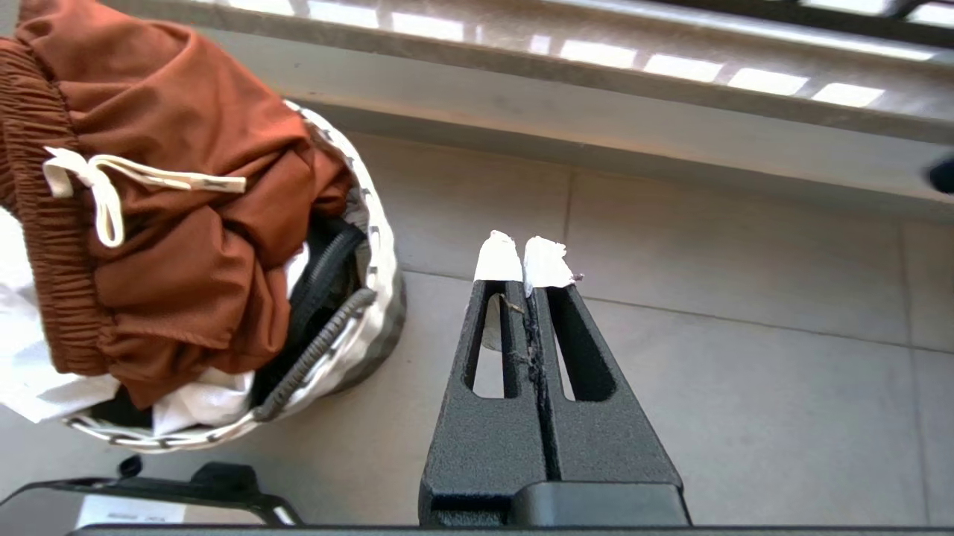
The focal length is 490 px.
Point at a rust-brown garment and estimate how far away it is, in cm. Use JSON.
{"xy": [164, 307], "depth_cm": 37.5}
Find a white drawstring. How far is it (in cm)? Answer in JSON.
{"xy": [68, 161], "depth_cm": 33.1}
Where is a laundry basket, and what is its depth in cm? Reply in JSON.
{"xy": [352, 345], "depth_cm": 44.4}
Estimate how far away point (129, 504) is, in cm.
48.2
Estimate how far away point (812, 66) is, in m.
0.612
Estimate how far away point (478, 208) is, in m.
0.845
